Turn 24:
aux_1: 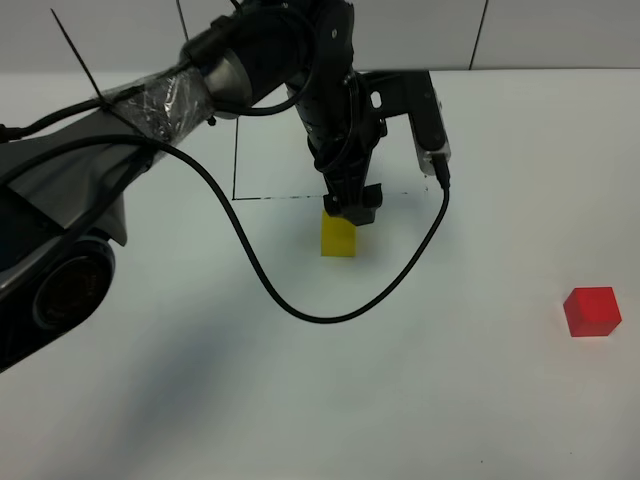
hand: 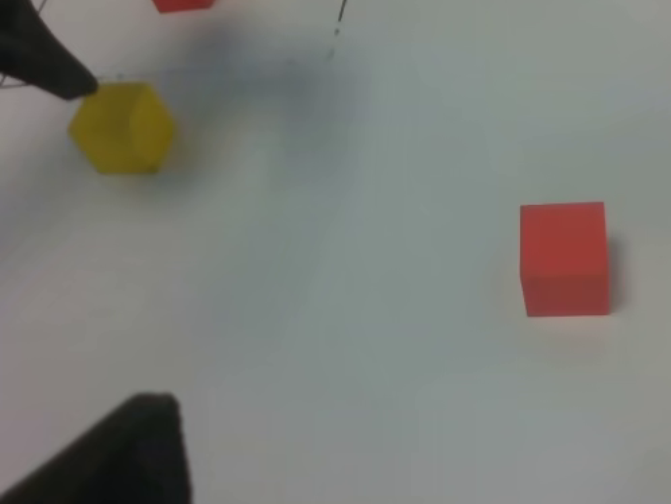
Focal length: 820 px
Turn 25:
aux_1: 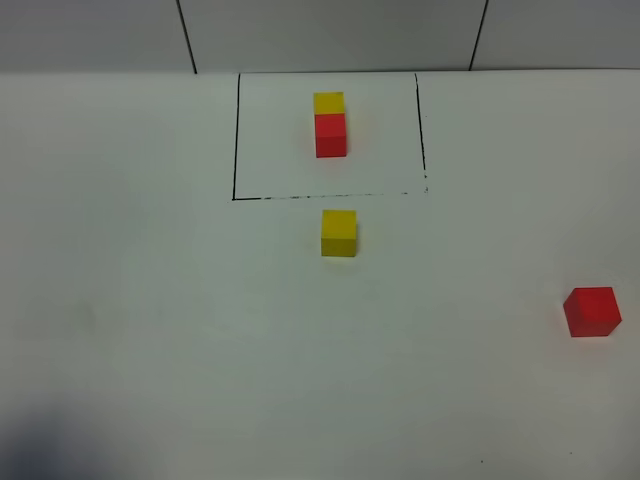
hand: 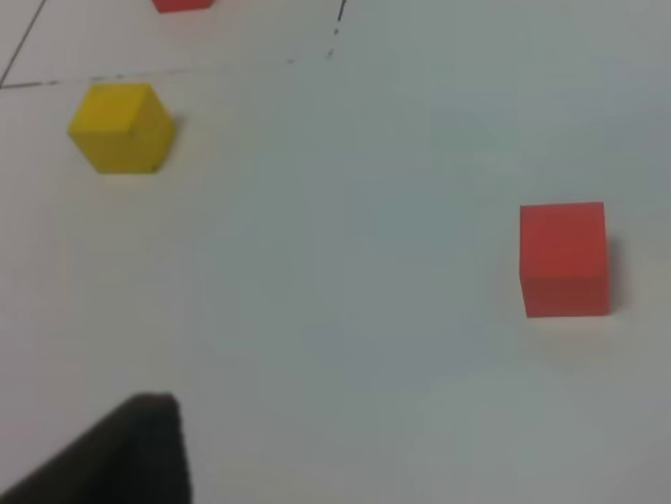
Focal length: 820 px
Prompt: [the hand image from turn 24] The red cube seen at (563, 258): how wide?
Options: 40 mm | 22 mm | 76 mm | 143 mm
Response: 40 mm

